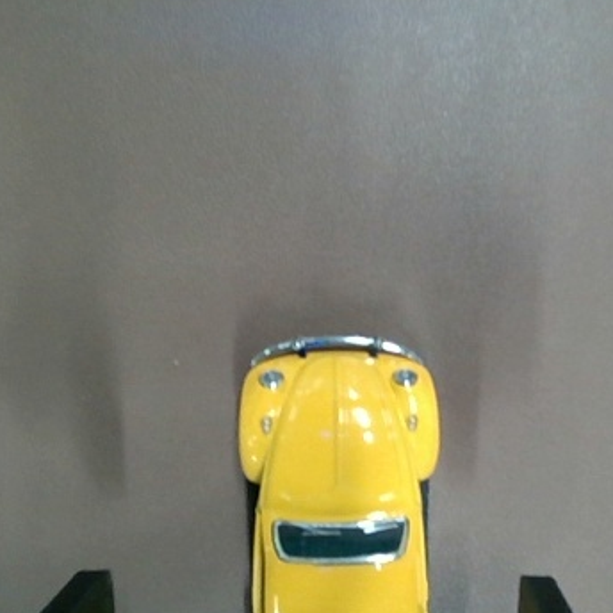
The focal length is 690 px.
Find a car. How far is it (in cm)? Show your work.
Location: (337, 425)
Edge pixels: (252, 549), (426, 549)
Span in pixels = 426 - 252 = 174 px
Actual span ~ 3.9 cm
Distance = focal length * actual span / span in pixels = 690 * 3.9 / 174 = 15.5 cm
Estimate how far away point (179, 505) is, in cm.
17.9
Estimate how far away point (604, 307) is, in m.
0.18
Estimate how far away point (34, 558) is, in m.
0.18
